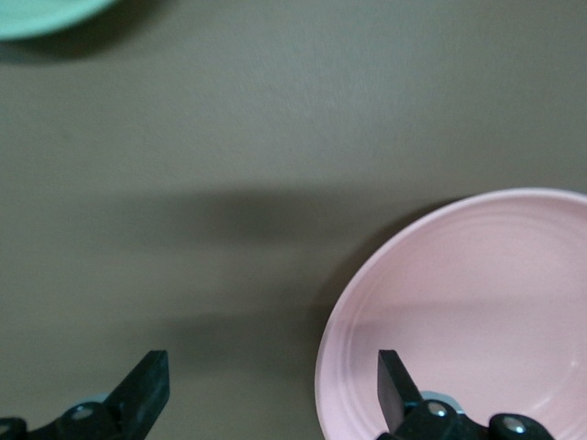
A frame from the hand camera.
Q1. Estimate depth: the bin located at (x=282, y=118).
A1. I can't spot any bin.

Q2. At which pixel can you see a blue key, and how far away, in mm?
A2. I can't see the blue key here.

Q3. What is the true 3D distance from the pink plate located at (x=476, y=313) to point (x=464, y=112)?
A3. approximately 110 millimeters

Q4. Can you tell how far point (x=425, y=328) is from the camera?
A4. approximately 201 millimeters

